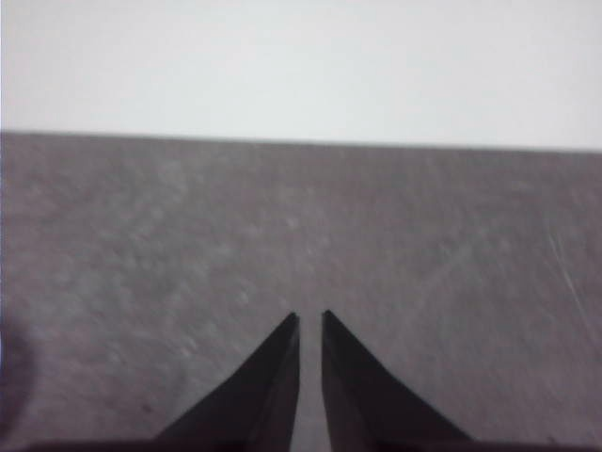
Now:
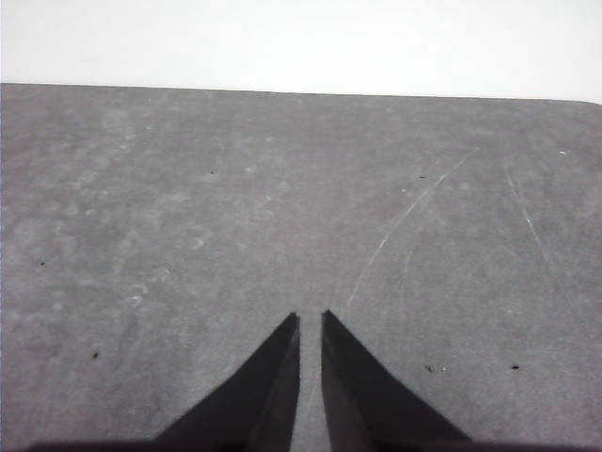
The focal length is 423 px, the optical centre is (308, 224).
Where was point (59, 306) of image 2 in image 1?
[116, 357]
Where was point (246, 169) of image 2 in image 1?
[289, 222]
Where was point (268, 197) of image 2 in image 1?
[309, 251]
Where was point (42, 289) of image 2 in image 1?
[101, 339]
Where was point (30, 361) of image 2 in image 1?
[89, 409]
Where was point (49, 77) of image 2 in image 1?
[112, 130]
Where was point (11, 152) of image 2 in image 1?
[77, 202]
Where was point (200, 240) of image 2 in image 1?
[244, 293]
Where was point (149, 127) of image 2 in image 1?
[200, 179]
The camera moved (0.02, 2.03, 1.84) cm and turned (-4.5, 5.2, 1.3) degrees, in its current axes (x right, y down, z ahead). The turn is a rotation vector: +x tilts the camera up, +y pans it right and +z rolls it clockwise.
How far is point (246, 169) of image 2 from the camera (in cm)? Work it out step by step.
In image 1: (289, 222)
Lens distortion: small
Without the rotation = (289, 222) rotated by (4.5, -5.2, -1.3) degrees = (250, 189)
Parallax in y = 189 - 169 = 20 px
Pixels from centre = 189 - 224 = -35 px
Depth = (focal length × move down - pixels from centre × move ahead) / parallax = (423 × 2.03 - (-35) × 1.84) / 20 = (858.69 - (-64.4)) / 20 = 923.09 / 20 = 46.2 cm
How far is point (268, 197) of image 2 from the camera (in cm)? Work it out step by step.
In image 1: (309, 251)
Lens distortion: small
Without the rotation = (309, 251) rotated by (4.5, -5.2, -1.3) degrees = (271, 218)
Parallax in y = 218 - 197 = 21 px
Pixels from centre = 218 - 224 = -6 px
Depth = (focal length × move down - pixels from centre × move ahead) / parallax = (423 × 2.03 - (-6) × 1.84) / 21 = (858.69 - (-11.04)) / 21 = 869.73 / 21 = 41.4 cm
